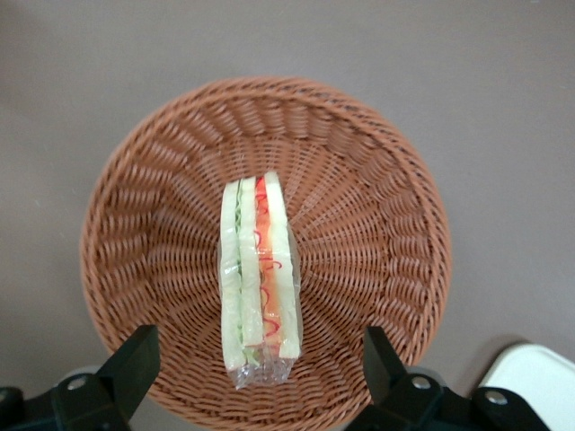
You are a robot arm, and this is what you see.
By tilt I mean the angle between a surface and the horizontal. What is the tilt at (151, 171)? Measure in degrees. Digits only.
57

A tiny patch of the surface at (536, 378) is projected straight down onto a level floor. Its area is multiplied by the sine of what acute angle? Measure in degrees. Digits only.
89

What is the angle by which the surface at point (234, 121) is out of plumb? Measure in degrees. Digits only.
34

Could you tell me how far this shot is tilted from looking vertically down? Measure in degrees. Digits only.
5

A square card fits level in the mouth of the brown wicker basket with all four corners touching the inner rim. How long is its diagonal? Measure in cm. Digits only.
27.0

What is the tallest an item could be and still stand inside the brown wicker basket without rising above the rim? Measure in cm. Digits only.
4.6

